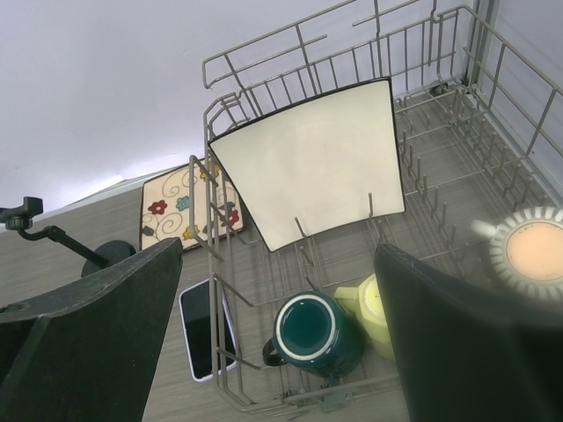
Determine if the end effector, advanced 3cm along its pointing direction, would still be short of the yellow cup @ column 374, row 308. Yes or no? yes
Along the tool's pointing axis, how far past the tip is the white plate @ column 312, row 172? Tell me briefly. Around 24.1cm forward.
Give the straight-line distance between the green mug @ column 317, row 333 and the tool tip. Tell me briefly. About 24.3cm straight-line.
